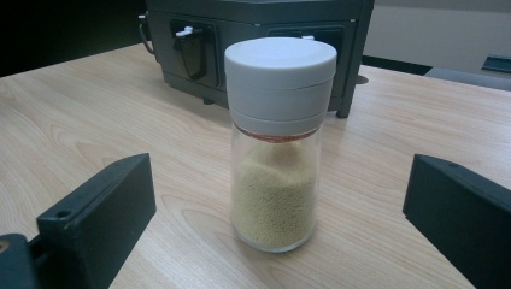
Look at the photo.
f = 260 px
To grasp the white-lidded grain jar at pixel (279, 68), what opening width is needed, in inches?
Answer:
The white-lidded grain jar at pixel (279, 68) measures 2.4 inches across.
